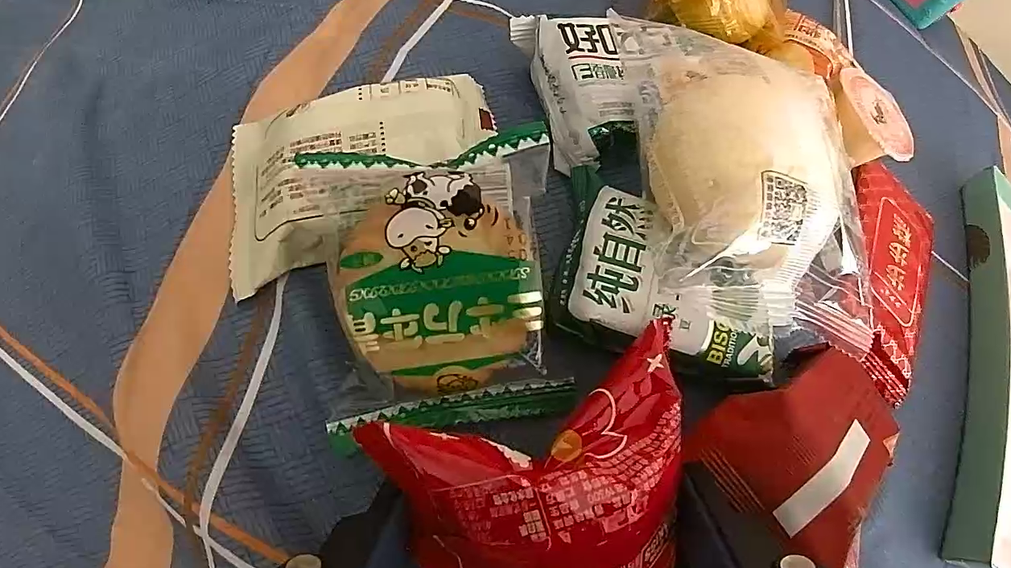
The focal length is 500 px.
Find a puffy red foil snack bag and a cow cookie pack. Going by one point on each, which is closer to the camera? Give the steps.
Puffy red foil snack bag: pixel (893, 221), depth ~ 17.7 cm
Cow cookie pack: pixel (433, 269), depth ~ 10.9 cm
Compare the depths: 10.9 < 17.7
Answer: cow cookie pack
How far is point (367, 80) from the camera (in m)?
0.147
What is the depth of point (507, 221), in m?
0.112
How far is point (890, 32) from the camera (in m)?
0.240
